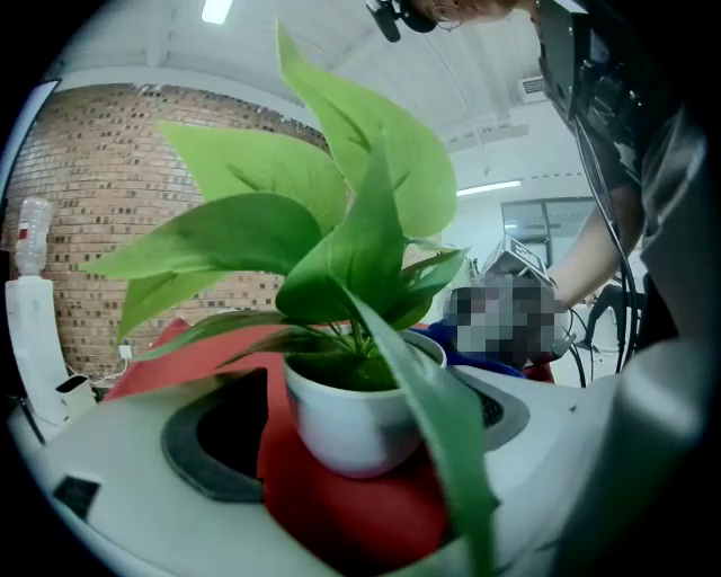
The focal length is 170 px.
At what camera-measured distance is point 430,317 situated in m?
2.546

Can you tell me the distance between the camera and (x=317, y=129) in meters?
1.535

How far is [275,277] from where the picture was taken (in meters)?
1.360

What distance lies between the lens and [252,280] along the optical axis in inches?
48.64

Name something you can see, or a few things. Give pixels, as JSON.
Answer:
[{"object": "flower pot", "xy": [349, 424]}]

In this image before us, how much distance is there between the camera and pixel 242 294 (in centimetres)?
118.4

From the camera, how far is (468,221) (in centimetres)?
367.3
